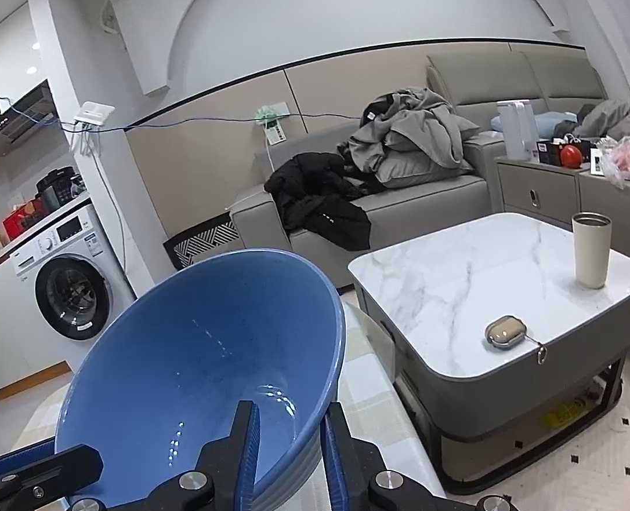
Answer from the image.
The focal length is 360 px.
Can you tell me whether the spot at (124,130) or the spot at (554,408) is closer to the camera? the spot at (554,408)
Ranking the spot at (402,58) and the spot at (99,252) by distance from the camera, which comes out farther? the spot at (402,58)
Please compute the straight-line distance between the spot at (380,270) and the spot at (402,58). [cm] ~206 centimetres
In this picture, how far from the camera is the spot at (380,270) (cm)? ~98 centimetres
